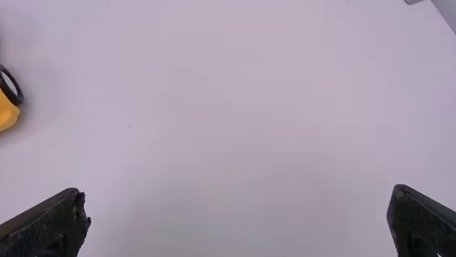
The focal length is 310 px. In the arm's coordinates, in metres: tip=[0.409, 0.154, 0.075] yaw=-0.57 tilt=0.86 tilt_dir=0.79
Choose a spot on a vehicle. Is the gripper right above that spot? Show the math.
Vehicle: at (0, 94)
Going straight down, the gripper lands at: (196, 211)
Gap right in the image ≈ -0.113 m
Gap up in the image ≈ 0.058 m
Image right, in the arm's axes = (cos(yaw), sin(yaw)) = (cos(-0.57), sin(-0.57)) = (0.842, -0.540)
Image up, in the arm's axes = (-sin(yaw), cos(yaw)) = (0.540, 0.842)
Move = gap right · image right + gap up · image up = -0.113 · (0.842, -0.540) + 0.058 · (0.540, 0.842) = (-0.064, 0.110) m
Goal = tip + move = (0.409, 0.154) + (-0.064, 0.110) = (0.345, 0.264) m
Length of the move = √((-0.064)² + 0.110²) = 0.127 m
Lined up (within 0.02 m)? 0.127 ≥ 0.02, so no
